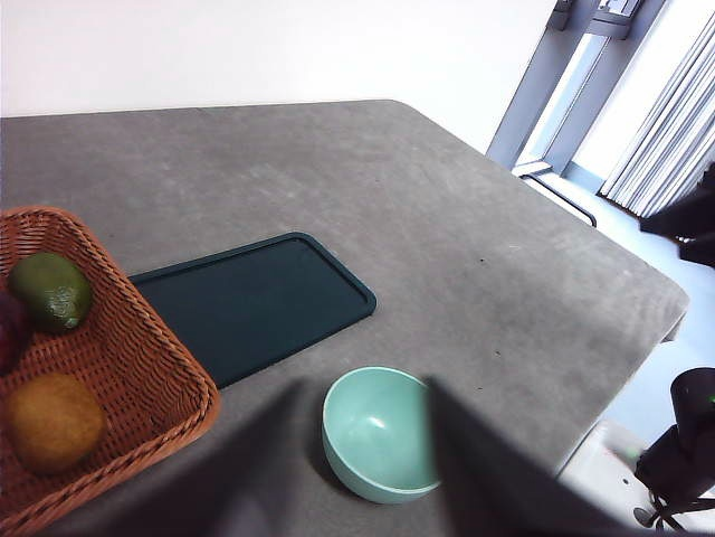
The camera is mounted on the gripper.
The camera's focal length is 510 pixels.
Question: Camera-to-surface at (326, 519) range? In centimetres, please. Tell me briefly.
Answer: 40.7 cm from the camera.

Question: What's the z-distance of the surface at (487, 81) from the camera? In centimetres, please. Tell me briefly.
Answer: The surface at (487, 81) sits about 154.1 cm away.

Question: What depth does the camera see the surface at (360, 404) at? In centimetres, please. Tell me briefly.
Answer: The surface at (360, 404) sits about 47.3 cm away.

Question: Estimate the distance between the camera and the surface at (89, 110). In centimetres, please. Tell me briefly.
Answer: That's 76.7 cm.

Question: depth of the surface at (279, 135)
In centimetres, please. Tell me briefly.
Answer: Roughly 90.4 cm from the viewpoint.

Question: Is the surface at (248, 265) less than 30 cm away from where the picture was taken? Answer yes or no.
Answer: no

